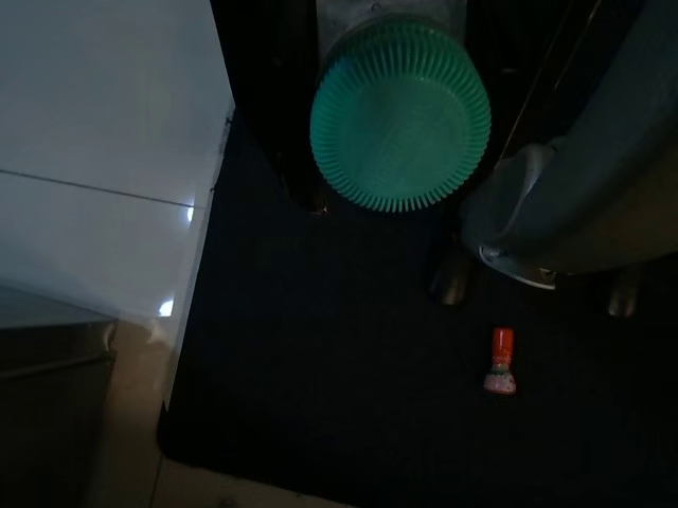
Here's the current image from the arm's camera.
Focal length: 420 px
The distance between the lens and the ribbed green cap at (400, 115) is 6.6 cm.
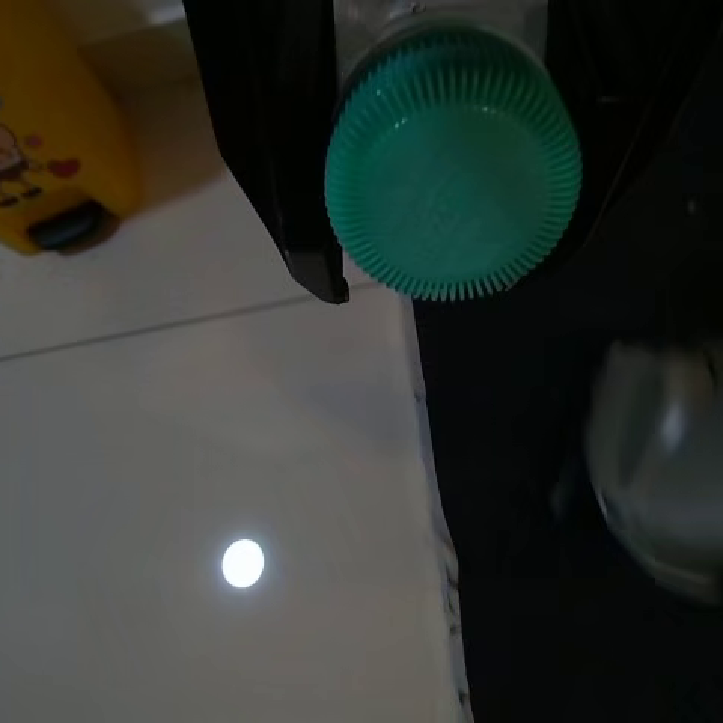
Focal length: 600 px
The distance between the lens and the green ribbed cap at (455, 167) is 6.6 cm.
